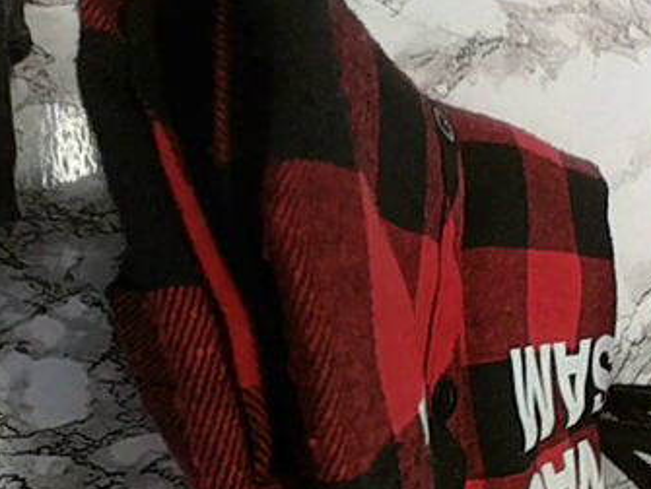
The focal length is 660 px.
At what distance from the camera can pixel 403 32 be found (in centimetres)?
25.6

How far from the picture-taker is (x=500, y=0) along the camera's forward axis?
0.946 ft

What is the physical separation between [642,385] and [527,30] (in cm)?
18.0

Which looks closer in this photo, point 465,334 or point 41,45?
point 41,45

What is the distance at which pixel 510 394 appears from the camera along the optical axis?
0.215 m

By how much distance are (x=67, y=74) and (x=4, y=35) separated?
0.038 metres

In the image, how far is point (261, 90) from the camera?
7.6 centimetres

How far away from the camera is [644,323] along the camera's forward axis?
1.059ft

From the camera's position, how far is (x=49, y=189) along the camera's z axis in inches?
7.21

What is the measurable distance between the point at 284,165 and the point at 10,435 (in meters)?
0.143

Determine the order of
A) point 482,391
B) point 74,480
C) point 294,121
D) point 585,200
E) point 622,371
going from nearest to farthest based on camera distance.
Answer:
point 294,121
point 74,480
point 482,391
point 585,200
point 622,371

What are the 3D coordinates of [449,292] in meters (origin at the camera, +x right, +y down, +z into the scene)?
(0.039, 0.015, 0.202)

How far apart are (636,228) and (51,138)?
28.6 cm

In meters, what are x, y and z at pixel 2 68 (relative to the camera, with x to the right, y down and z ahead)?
(-0.081, -0.047, 0.150)

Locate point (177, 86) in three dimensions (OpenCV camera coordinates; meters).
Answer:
(-0.018, -0.020, 0.080)

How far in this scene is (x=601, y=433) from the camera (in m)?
0.277

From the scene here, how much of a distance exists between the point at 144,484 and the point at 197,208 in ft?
0.460

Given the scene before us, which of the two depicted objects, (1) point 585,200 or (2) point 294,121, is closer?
(2) point 294,121

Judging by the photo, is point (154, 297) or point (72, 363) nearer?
point (154, 297)

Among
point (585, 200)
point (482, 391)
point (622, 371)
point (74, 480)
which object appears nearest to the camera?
point (74, 480)

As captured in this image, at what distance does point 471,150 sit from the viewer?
8.71 inches

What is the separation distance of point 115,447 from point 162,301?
0.129m

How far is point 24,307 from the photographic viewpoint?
0.176m
